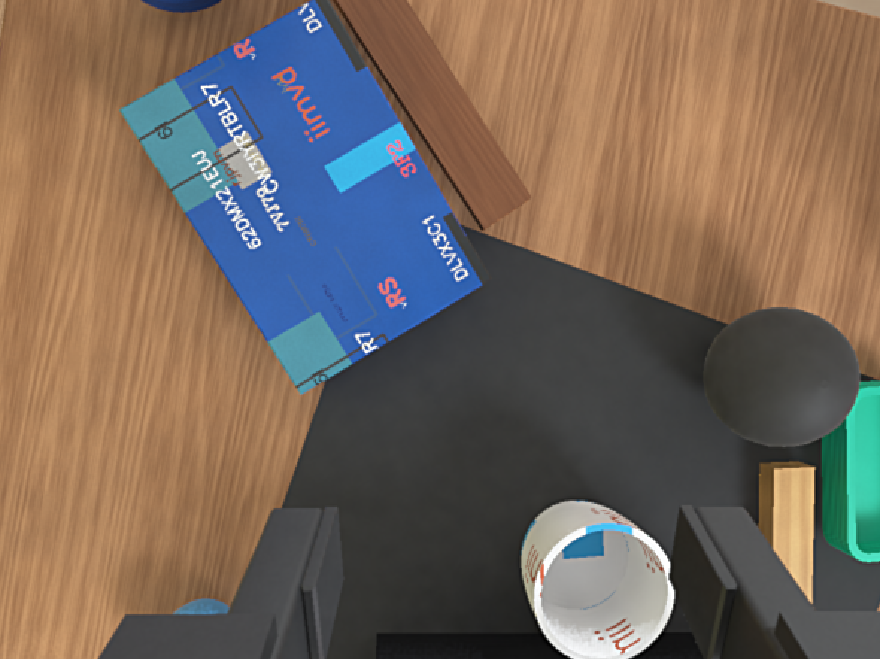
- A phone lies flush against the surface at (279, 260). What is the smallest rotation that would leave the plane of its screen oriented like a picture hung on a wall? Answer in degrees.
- 90 degrees
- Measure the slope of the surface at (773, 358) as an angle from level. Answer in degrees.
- 39 degrees
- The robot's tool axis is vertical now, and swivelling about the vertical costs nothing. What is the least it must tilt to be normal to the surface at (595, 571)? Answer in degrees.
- 0 degrees
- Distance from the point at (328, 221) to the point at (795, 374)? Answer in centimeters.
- 18.1 cm
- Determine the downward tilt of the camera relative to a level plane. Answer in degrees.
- 86 degrees
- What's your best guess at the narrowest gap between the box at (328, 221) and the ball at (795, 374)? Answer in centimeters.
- 9.5 cm
